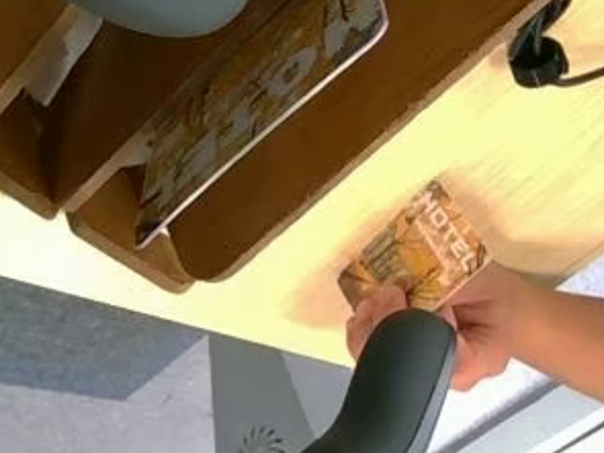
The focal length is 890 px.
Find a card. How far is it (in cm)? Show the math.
Location: (424, 253)
Opposite edges: (382, 232), (447, 297)
Span in the image = sqrt((447 - 382)**2 + (297 - 232)**2) = 92 px
True span ~ 4.7 cm
Distance from the camera = focal length * true span / span in the image = 890 * 4.7 / 92 = 45.5 cm
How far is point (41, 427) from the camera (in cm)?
226.3
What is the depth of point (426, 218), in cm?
44.1
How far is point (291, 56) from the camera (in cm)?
13.0
